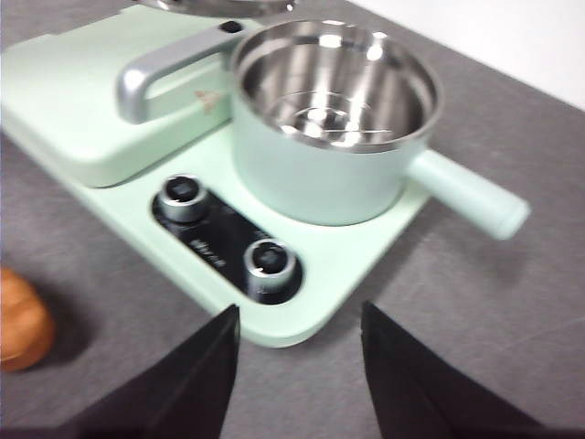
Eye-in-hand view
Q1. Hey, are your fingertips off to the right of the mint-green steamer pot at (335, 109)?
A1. No.

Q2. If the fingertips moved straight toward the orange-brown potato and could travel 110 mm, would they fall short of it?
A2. Yes.

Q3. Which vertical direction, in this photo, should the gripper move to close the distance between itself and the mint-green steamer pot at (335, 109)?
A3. Up.

